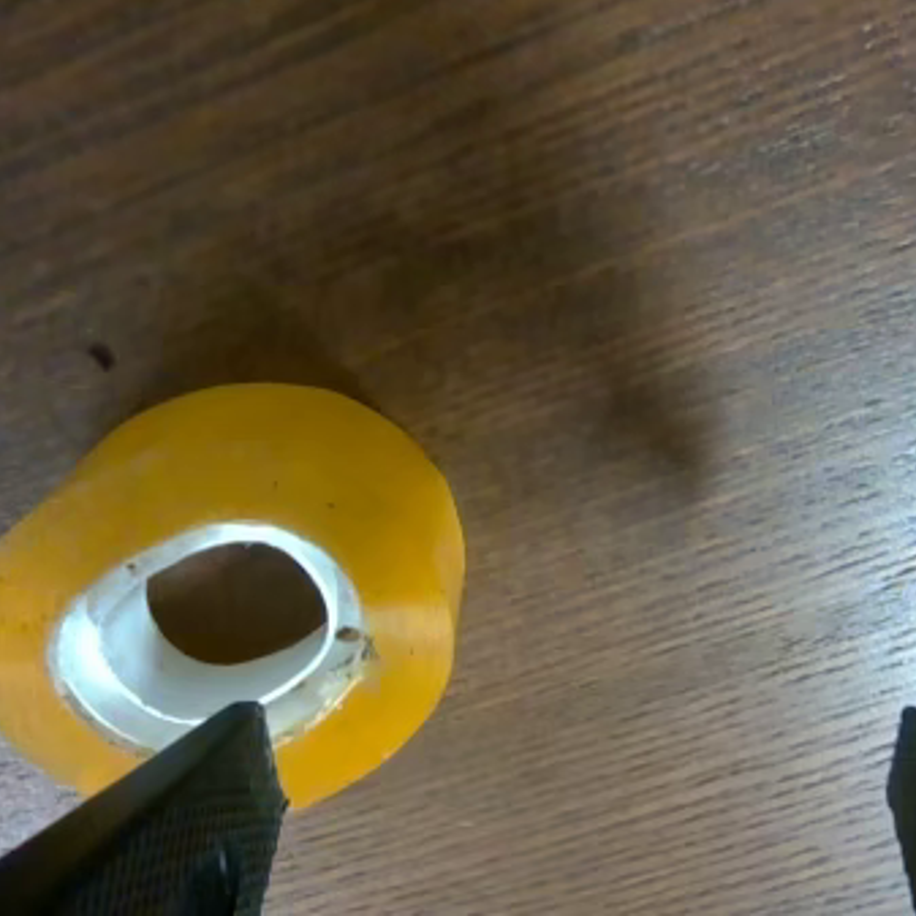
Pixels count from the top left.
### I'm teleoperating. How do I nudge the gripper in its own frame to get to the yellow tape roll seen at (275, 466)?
left by 0.034 meters / up by 0.027 meters / forward by 0.014 meters

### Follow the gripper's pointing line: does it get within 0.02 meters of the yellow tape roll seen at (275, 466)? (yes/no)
no

